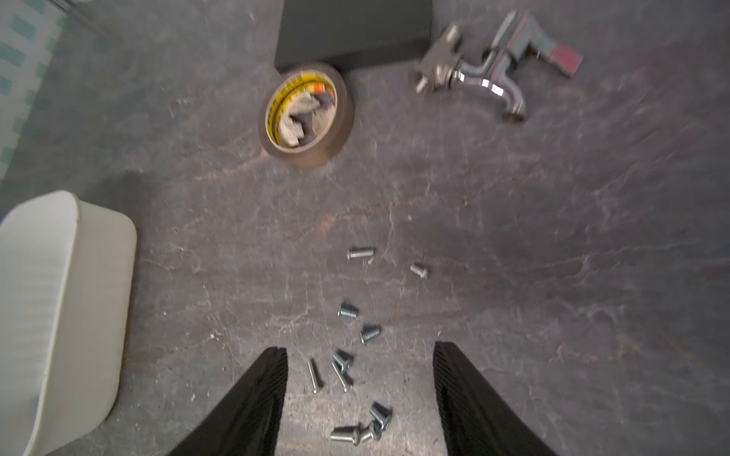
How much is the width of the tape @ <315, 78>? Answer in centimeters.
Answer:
About 9.8 cm, judging by the image.
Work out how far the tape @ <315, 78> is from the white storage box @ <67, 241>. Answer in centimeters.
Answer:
About 30.0 cm.
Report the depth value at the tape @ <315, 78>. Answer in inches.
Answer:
10.4 in from the camera.
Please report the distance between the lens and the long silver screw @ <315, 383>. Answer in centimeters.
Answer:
Looks like 21.2 cm.
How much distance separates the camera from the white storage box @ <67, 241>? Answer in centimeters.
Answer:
That's 26.1 cm.
